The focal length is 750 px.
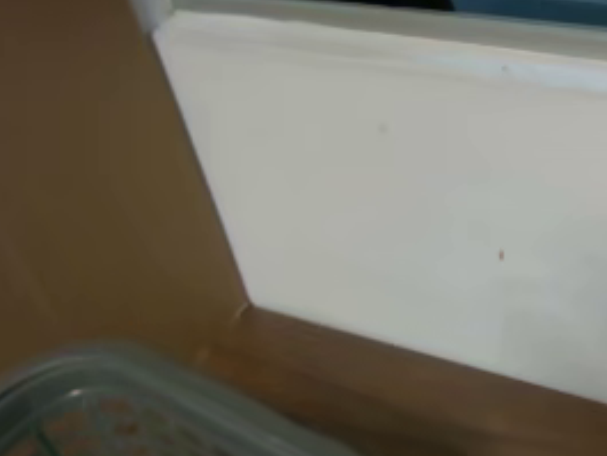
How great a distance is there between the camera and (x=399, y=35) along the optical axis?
2.018 feet

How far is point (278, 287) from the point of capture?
92.4 centimetres

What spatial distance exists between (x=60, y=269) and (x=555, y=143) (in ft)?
1.51

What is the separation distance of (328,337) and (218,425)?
43.6 centimetres

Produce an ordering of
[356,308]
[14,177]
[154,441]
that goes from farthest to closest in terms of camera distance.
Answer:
[356,308]
[14,177]
[154,441]

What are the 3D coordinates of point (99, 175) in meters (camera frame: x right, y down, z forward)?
(-0.182, -0.047, 0.756)

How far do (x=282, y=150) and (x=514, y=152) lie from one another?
25.0 centimetres

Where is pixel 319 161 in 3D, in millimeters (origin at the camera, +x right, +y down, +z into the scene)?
(19, -64, 747)

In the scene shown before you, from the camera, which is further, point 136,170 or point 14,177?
point 136,170

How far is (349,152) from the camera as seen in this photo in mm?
717

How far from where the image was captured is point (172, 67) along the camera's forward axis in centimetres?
78.5

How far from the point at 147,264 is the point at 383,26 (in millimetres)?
360

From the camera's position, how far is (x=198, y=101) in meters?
0.80

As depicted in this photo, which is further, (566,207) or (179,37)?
(179,37)

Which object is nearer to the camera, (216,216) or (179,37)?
(179,37)

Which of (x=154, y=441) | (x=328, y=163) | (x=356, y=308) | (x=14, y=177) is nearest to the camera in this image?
(x=154, y=441)

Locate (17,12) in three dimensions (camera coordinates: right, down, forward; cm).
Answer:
(-21.6, -16.6, 66.0)

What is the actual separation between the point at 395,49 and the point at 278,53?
4.73 inches

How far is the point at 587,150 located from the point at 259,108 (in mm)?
322

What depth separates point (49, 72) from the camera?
692 millimetres

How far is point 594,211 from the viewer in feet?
1.95

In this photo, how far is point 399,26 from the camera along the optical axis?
2.058 ft

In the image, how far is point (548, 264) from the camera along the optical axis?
65.8 centimetres
